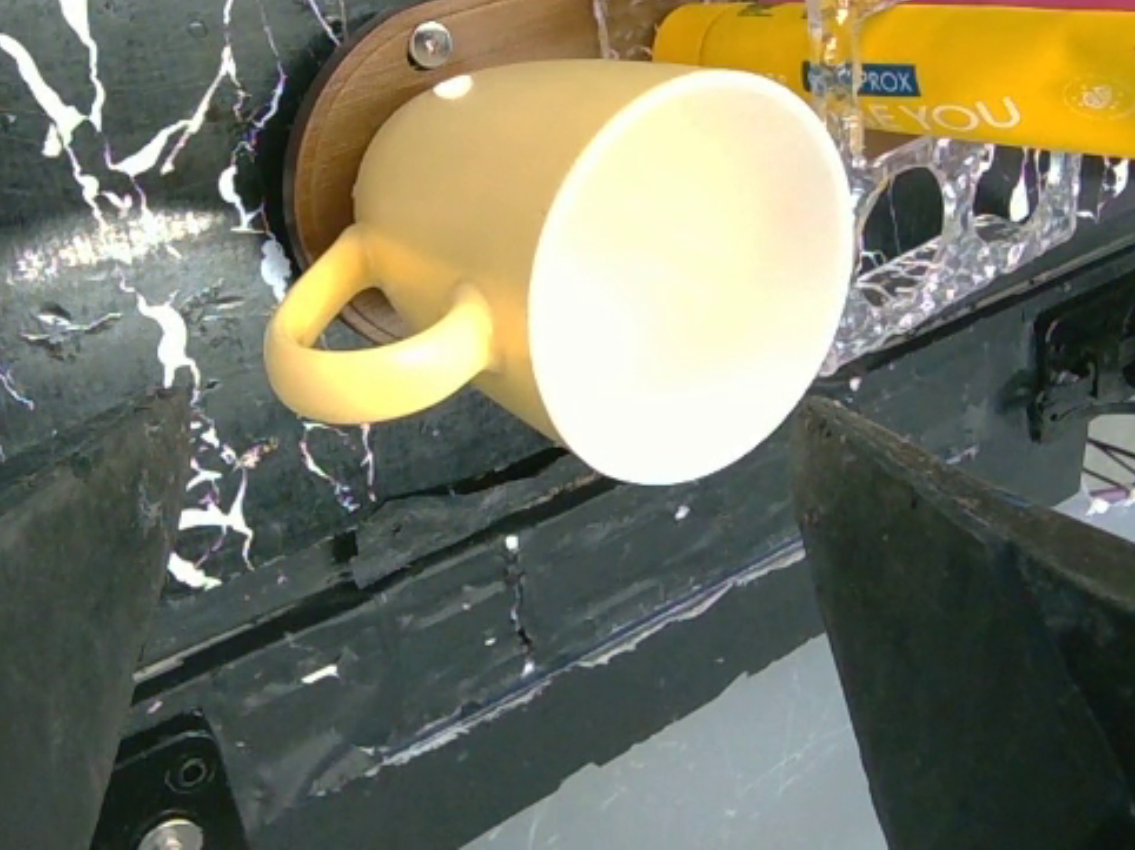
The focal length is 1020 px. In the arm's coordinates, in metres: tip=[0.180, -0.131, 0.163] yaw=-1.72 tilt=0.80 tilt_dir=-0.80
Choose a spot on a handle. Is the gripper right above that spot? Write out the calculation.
Handle: pixel (370, 384)
Where the gripper would land: (400, 361)
Offset right in the image ≈ -0.006 m
Offset up in the image ≈ -0.003 m
Image right, in the arm's axes = (cos(yaw), sin(yaw)) = (cos(-1.72), sin(-1.72)) = (-0.149, -0.989)
Image up, in the arm's axes = (-sin(yaw), cos(yaw)) = (0.989, -0.149)
Move = offset right × image right + offset up × image up = -0.006 × (-0.149, -0.989) + (-0.003) × (0.989, -0.149) = (-0.002, 0.006) m
New position = tip + move = (0.180, -0.131) + (-0.002, 0.006) = (0.178, -0.125) m
Distance to move = √((-0.002)² + 0.006²) = 0.006 m
Lined up (within 0.02 m)? 0.006 < 0.02, so yes
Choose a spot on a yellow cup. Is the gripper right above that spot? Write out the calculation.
Yellow cup: pixel (599, 231)
Where the gripper would land: (400, 361)
Offset right in the image ≈ 0.039 m
Offset up in the image ≈ 0.019 m
Image right, in the arm's axes = (cos(yaw), sin(yaw)) = (cos(-1.72), sin(-1.72)) = (-0.149, -0.989)
Image up, in the arm's axes = (-sin(yaw), cos(yaw)) = (0.989, -0.149)
Move = offset right × image right + offset up × image up = 0.039 × (-0.149, -0.989) + 0.019 × (0.989, -0.149) = (0.013, -0.041) m
New position = tip + move = (0.180, -0.131) + (0.013, -0.041) = (0.193, -0.172) m
Distance to move = √(0.013² + (-0.041)²) = 0.043 m
Lined up (within 0.02 m)? 0.043 ≥ 0.02, so no
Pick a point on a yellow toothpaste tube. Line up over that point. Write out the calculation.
Yellow toothpaste tube: pixel (1105, 83)
Where the gripper would land: (400, 361)
Offset right in the image ≈ 0.129 m
Offset up in the image ≈ 0.045 m
Image right, in the arm's axes = (cos(yaw), sin(yaw)) = (cos(-1.72), sin(-1.72)) = (-0.149, -0.989)
Image up, in the arm's axes = (-sin(yaw), cos(yaw)) = (0.989, -0.149)
Move = offset right × image right + offset up × image up = 0.129 × (-0.149, -0.989) + 0.045 × (0.989, -0.149) = (0.025, -0.134) m
New position = tip + move = (0.180, -0.131) + (0.025, -0.134) = (0.205, -0.265) m
Distance to move = √(0.025² + (-0.134)²) = 0.136 m
Already lined up (within 0.02 m)? 0.136 ≥ 0.02, so no
